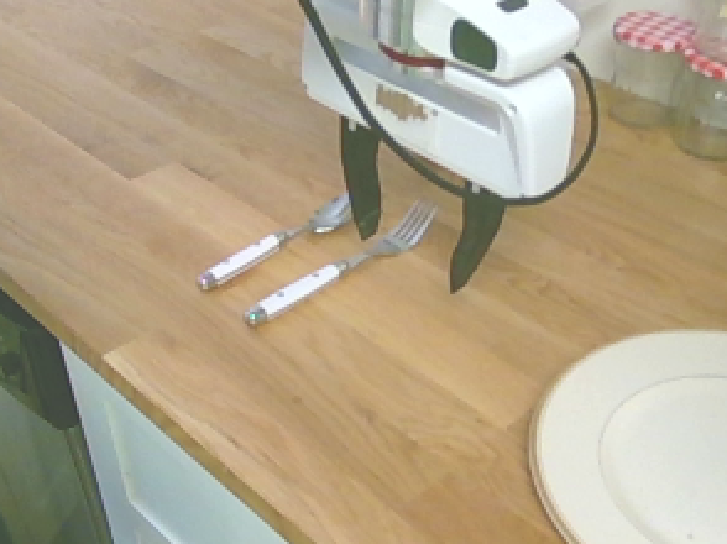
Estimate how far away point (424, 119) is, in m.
0.595
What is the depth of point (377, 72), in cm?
60.6
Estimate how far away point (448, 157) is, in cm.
59.5
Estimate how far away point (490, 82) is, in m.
0.534
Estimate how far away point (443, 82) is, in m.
0.574
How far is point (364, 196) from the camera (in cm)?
67.9
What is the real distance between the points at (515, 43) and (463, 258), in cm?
16.4
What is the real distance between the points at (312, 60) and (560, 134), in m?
0.185
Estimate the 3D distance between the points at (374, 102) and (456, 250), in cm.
10.9
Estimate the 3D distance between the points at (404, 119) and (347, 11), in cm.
7.5
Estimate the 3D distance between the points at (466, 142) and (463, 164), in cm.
1.5
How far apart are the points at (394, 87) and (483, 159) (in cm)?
7.6
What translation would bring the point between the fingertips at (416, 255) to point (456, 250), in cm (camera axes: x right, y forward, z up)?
2.5, -4.8, 0.0
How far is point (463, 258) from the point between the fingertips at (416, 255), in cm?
5.8
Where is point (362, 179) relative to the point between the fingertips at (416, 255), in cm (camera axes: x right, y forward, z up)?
-3.8, -1.4, 5.2
